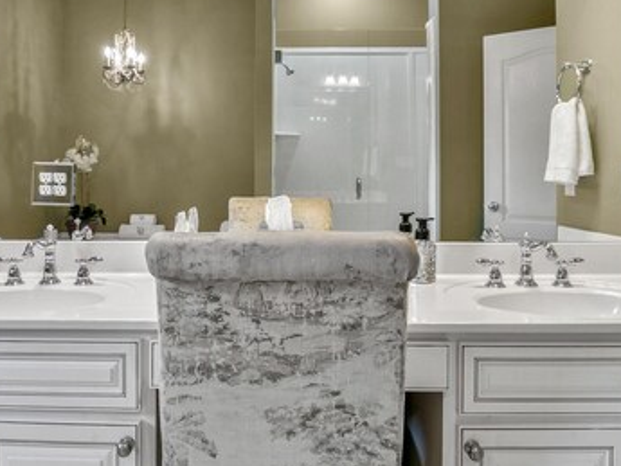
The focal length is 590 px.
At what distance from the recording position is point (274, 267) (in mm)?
889

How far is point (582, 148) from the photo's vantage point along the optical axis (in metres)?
1.93

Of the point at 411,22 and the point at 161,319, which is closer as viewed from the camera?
the point at 161,319

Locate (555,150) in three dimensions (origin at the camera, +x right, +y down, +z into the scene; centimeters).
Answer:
(75, -26, 192)

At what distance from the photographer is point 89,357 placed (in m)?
1.26

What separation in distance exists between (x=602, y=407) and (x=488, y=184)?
2.47 ft

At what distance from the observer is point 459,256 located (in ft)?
6.32

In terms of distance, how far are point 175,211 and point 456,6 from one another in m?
1.09

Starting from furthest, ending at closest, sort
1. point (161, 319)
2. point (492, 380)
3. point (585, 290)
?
1. point (585, 290)
2. point (492, 380)
3. point (161, 319)

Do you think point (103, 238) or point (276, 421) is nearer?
point (276, 421)

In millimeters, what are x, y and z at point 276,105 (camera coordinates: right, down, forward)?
(-111, -403, 1816)

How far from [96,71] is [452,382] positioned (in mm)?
1363

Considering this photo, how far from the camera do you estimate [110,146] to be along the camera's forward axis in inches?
71.0

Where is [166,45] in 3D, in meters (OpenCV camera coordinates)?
(-0.46, -0.60, 1.80)

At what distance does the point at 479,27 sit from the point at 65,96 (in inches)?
52.1

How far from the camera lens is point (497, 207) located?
6.29ft

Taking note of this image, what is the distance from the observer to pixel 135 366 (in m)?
1.27

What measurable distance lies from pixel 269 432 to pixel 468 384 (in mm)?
515

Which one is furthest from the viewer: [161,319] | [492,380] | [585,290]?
[585,290]

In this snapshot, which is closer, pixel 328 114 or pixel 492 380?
pixel 492 380

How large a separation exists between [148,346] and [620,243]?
1.49 meters

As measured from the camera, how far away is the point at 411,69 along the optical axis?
72.7 inches

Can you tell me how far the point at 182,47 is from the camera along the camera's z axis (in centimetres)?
180
